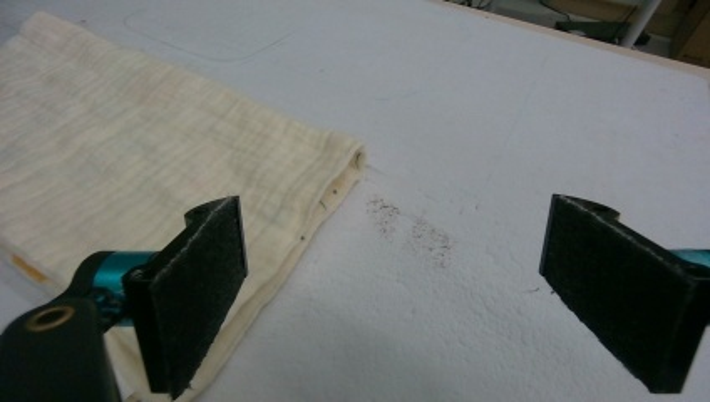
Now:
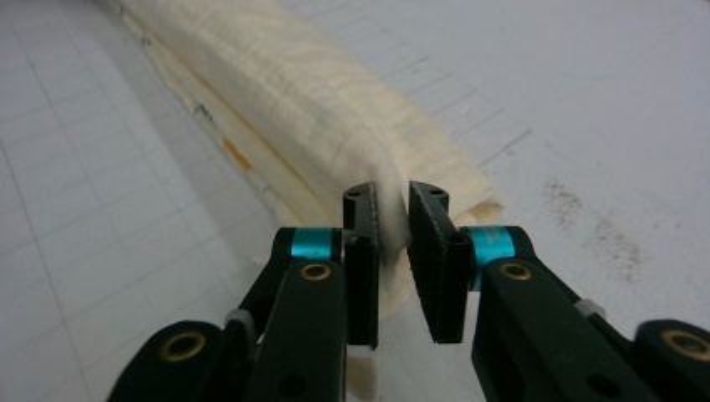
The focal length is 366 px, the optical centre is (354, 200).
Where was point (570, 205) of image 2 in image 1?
[390, 214]
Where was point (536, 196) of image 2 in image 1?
[360, 215]
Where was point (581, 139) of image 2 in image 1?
[395, 154]
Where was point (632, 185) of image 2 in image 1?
[439, 182]
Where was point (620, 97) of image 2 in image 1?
[424, 109]
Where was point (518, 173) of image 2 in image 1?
[343, 198]
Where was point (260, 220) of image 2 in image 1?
hidden
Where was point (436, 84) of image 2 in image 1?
[263, 135]
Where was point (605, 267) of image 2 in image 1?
[423, 260]
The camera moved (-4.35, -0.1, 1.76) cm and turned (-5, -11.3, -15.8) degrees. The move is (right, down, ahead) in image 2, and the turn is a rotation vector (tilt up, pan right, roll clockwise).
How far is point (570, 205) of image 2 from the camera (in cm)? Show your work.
Same point in image 1: (390, 214)
Lens distortion: small
Without the rotation = (390, 214) rotated by (5, 11.3, 15.8) degrees = (463, 202)
Shift in x = 463 - 570 = -107 px
Pixels from centre = 463 - 354 = 109 px
Depth = (focal length · move right - pixels from centre · move ahead) / shift = (366 · (-4.35) - 109 · 1.76) / (-107) = (-1592.1 - 191.84) / (-107) = -1783.94 / (-107) = 16.7 cm
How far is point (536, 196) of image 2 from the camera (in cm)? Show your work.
Same point in image 1: (360, 215)
Lens distortion: small
Without the rotation = (360, 215) rotated by (5, 11.3, 15.8) degrees = (432, 194)
Shift in x = 432 - 536 = -104 px
Pixels from centre = 432 - 354 = 78 px
Depth = (focal length · move right - pixels from centre · move ahead) / shift = (366 · (-4.35) - 78 · 1.76) / (-104) = (-1592.1 - 137.28) / (-104) = -1729.38 / (-104) = 16.6 cm
